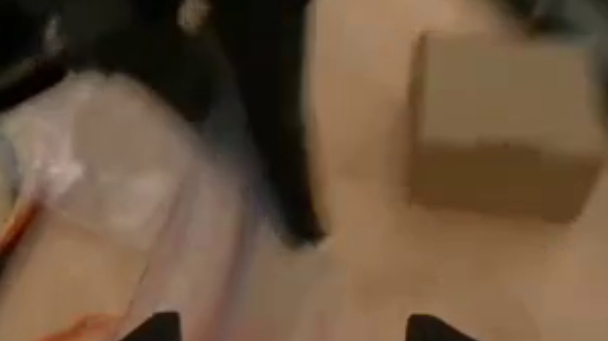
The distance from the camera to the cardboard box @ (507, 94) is 39 cm.
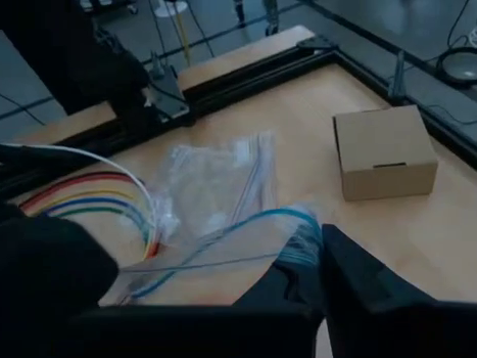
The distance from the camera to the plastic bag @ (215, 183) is 46 cm.
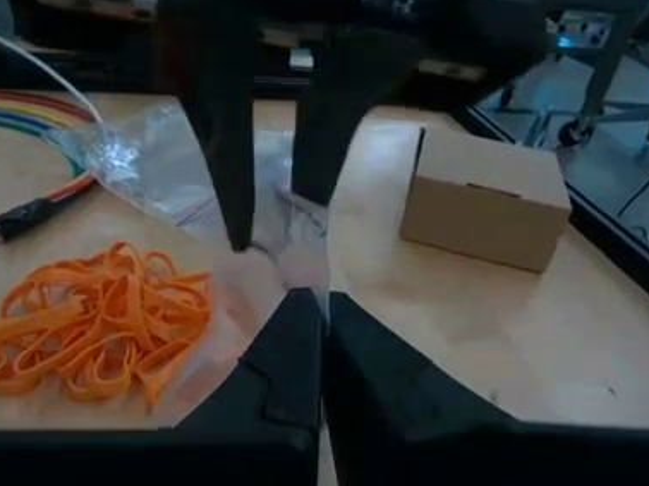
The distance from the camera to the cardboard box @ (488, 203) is 38 cm.
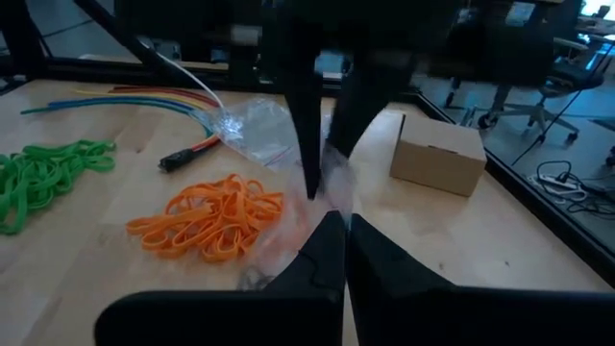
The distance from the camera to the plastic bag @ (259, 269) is 25 cm.
